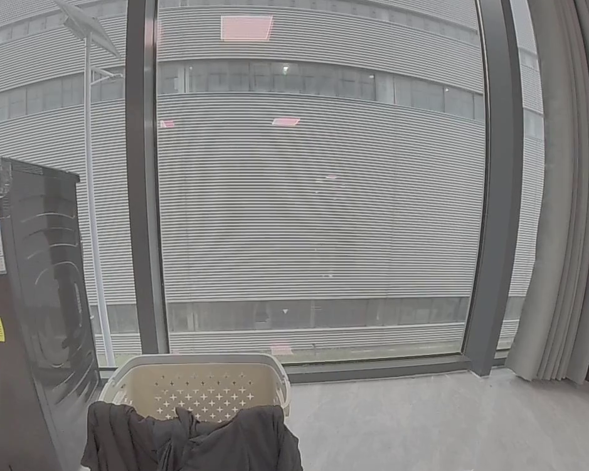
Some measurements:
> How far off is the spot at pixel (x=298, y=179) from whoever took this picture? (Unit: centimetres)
roughly 127.1 cm
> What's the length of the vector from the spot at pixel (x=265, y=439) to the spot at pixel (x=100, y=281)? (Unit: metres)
roughly 0.973 m
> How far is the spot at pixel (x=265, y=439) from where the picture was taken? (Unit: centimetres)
roughly 48.1 cm
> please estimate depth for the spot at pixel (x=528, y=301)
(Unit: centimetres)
roughly 133.1 cm
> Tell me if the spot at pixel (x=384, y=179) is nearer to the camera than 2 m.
yep
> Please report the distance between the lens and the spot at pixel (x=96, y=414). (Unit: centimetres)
roughly 43.3 cm
